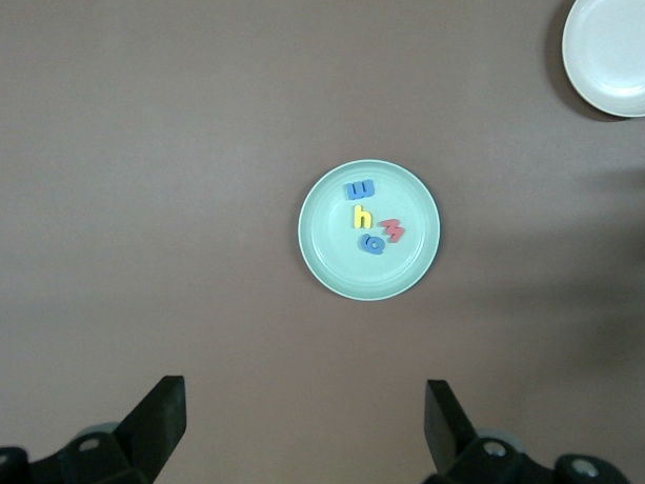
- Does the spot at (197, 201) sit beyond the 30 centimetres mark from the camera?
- Yes.
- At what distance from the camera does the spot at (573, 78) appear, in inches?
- The spot at (573, 78) sits about 21.5 inches away.
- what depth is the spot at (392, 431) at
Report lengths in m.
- Close to 0.631 metres.
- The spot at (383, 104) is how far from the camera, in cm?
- Somewhere near 58.0 centimetres.
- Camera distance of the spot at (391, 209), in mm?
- I'd say 590 millimetres.
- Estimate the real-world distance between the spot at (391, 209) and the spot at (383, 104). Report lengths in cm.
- It comes to 15.0 centimetres.
